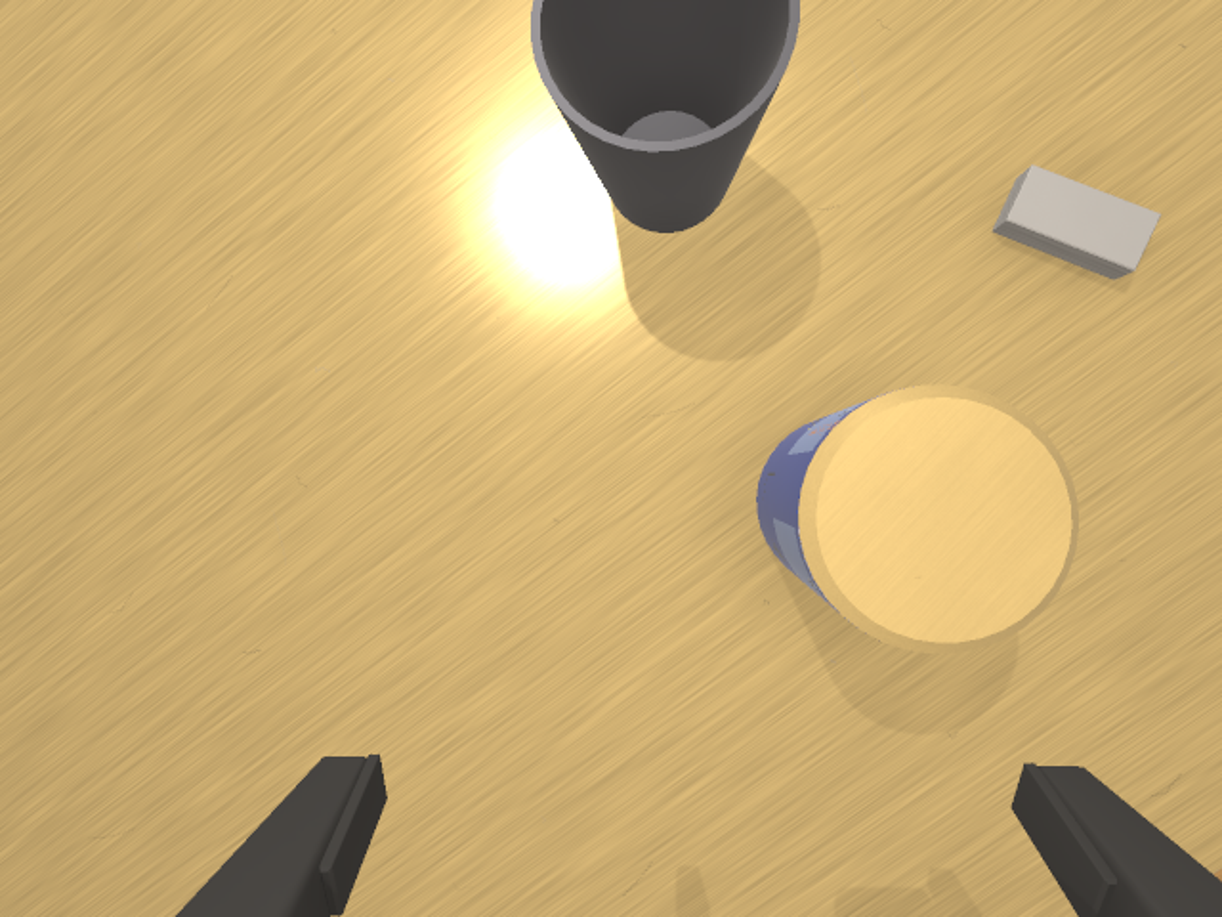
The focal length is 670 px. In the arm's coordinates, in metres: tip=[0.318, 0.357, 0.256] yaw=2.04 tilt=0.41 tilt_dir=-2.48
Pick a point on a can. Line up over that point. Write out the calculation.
Can: pixel (925, 516)
Where the gripper would land: (683, 564)
Error right in the image ≈ 0.064 m
Error up in the image ≈ 0.028 m
Image right, in the arm's axes = (cos(yaw), sin(yaw)) = (cos(2.04), sin(2.04)) = (-0.452, 0.892)
Image up, in the arm's axes = (-sin(yaw), cos(yaw)) = (-0.892, -0.452)
Move = error right · image right + error up · image up = 0.064 · (-0.452, 0.892) + 0.028 · (-0.892, -0.452) = (-0.054, 0.044) m
New position = tip + move = (0.318, 0.357) + (-0.054, 0.044) = (0.264, 0.401) m
Length of the move = √((-0.054)² + 0.044²) = 0.070 m
Lined up already (within 0.02 m)? 0.070 ≥ 0.02, so no
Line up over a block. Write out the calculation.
Block: pixel (1075, 222)
Where the gripper would land: (683, 564)
Error right in the image ≈ 0.156 m
Error up in the image ≈ 0.141 m
Image right, in the arm's axes = (cos(yaw), sin(yaw)) = (cos(2.04), sin(2.04)) = (-0.452, 0.892)
Image up, in the arm's axes = (-sin(yaw), cos(yaw)) = (-0.892, -0.452)
Move = error right · image right + error up · image up = 0.156 · (-0.452, 0.892) + 0.141 · (-0.892, -0.452) = (-0.196, 0.075) m
New position = tip + move = (0.318, 0.357) + (-0.196, 0.075) = (0.122, 0.432) m
Length of the move = √((-0.196)² + 0.075²) = 0.210 m
Lined up already (within 0.02 m)? 0.210 ≥ 0.02, so no
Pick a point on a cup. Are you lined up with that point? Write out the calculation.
Cup: pixel (663, 94)
Where the gripper would land: (683, 564)
Error right in the image ≈ -0.011 m
Error up in the image ≈ 0.200 m
Image right, in the arm's axes = (cos(yaw), sin(yaw)) = (cos(2.04), sin(2.04)) = (-0.452, 0.892)
Image up, in the arm's axes = (-sin(yaw), cos(yaw)) = (-0.892, -0.452)
Move = error right · image right + error up · image up = -0.011 · (-0.452, 0.892) + 0.200 · (-0.892, -0.452) = (-0.173, -0.100) m
New position = tip + move = (0.318, 0.357) + (-0.173, -0.100) = (0.145, 0.257) m
Length of the move = √((-0.173)² + (-0.100)²) = 0.200 m
Lined up (within 0.02 m)? 0.200 ≥ 0.02, so no
